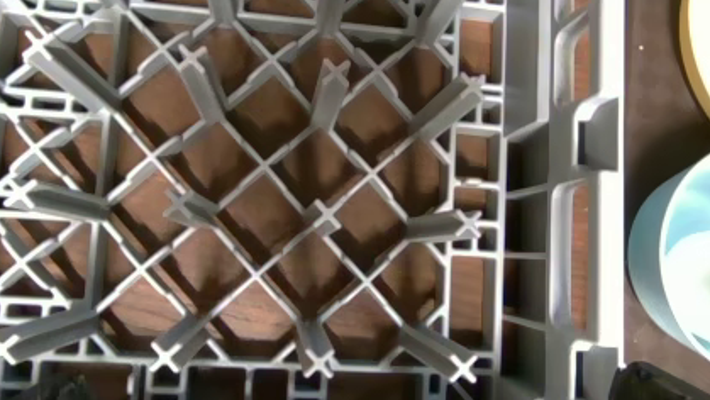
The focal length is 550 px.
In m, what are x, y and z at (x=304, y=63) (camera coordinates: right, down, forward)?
(-0.027, -0.072, 0.292)

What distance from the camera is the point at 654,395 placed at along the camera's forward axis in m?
0.081

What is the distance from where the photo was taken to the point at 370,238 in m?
0.291

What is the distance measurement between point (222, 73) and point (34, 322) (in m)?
0.146

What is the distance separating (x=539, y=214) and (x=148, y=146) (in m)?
0.193

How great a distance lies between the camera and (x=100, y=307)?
261 mm

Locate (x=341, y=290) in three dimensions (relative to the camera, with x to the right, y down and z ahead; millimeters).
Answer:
(-7, 47, 286)

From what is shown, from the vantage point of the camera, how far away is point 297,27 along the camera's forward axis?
11.30 inches

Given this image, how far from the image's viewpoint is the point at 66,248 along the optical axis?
269 millimetres

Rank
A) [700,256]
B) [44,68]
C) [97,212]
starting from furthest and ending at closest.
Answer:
[700,256]
[97,212]
[44,68]

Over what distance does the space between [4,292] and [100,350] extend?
0.173 feet

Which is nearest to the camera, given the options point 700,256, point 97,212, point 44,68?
point 44,68

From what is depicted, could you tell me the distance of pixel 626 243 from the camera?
304mm

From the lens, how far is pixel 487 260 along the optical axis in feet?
0.965

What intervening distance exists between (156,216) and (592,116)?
0.209 metres

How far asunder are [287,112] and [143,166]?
77 mm

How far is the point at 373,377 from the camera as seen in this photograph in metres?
0.284

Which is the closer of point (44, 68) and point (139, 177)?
point (44, 68)

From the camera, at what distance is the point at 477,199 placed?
0.296 m

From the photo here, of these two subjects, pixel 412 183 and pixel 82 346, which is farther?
pixel 412 183

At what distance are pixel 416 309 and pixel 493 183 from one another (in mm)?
78

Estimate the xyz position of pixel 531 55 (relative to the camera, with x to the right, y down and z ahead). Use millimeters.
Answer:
(87, -71, 272)
